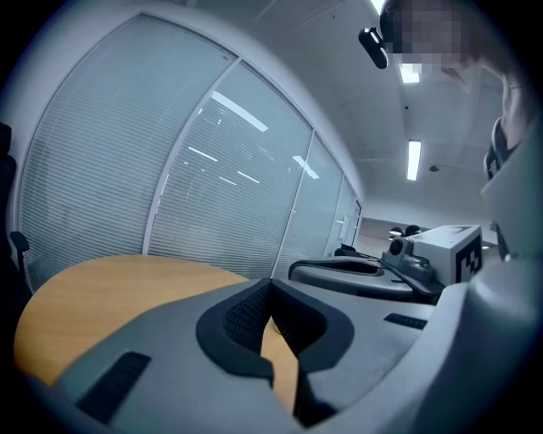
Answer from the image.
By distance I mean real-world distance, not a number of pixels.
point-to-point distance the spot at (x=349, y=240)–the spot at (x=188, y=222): 357 centimetres
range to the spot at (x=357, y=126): 208 centimetres
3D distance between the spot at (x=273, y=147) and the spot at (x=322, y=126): 111 centimetres
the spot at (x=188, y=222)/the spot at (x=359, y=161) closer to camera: the spot at (x=188, y=222)
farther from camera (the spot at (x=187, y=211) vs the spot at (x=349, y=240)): the spot at (x=349, y=240)
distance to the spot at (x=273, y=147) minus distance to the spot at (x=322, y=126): -49 centimetres
